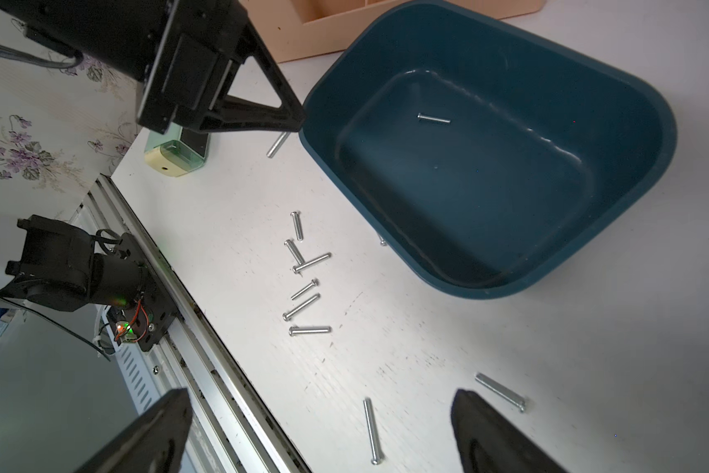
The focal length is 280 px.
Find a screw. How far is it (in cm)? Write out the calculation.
Position in the image: (294, 311)
Opposite edges: (283, 318), (320, 296)
Size in pixels = sqrt((320 - 283)^2 + (318 - 296)^2) = 43 px
Actual size: about 4.5 cm
Depth = focal length * actual size / size in pixels = 280 * 4.5 / 43 = 29.3 cm
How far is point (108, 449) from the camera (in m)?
0.072
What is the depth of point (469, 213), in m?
0.243
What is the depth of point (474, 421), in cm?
8.4
